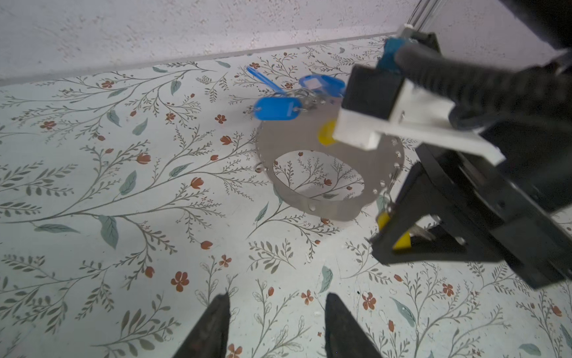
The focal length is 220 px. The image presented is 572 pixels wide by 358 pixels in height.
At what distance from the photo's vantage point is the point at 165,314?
198 mm

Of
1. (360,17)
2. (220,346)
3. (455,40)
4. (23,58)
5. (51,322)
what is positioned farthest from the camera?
(455,40)

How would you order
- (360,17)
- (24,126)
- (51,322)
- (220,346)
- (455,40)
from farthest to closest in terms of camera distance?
(455,40), (360,17), (24,126), (51,322), (220,346)

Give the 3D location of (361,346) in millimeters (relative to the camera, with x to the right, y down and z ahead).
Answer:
(22, 45, 65)

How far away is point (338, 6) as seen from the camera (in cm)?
51.4

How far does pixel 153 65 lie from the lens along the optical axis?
36.2 centimetres

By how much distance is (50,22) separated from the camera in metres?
0.29

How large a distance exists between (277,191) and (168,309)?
16.3 cm

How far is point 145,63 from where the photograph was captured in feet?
1.24

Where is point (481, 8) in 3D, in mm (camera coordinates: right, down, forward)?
(469, -383, 554)

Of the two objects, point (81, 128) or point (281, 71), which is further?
point (281, 71)

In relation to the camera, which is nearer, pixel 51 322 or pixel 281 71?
pixel 51 322

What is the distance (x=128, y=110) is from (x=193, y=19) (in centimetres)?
20.1

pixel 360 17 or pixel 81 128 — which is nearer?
pixel 81 128

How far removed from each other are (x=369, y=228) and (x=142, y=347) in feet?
0.87

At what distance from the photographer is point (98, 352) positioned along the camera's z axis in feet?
0.58

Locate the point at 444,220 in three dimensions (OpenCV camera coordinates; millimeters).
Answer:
(103, 25, 149)

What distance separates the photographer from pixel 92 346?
0.18 metres

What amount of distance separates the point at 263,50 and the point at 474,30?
542 millimetres

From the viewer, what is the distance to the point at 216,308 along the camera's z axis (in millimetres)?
79

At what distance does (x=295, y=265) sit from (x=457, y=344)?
18.7 centimetres

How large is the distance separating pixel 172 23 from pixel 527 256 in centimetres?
49.6

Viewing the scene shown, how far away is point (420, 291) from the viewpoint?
0.859 ft
